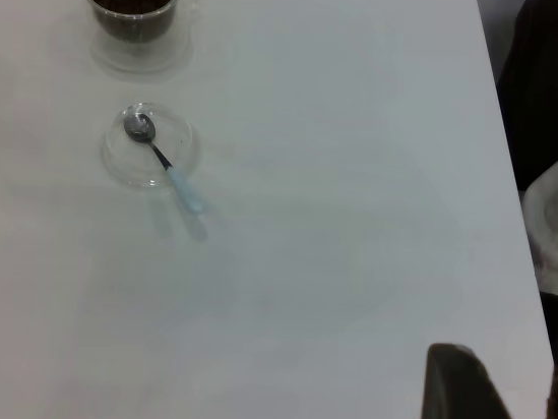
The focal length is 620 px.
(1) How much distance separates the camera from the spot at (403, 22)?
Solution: 67.5 cm.
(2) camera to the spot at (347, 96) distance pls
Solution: 61.2 cm.
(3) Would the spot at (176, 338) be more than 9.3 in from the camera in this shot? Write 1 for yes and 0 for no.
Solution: 1
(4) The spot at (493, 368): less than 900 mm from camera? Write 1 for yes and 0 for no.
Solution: 1
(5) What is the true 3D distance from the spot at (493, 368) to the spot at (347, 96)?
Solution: 28.5 cm.
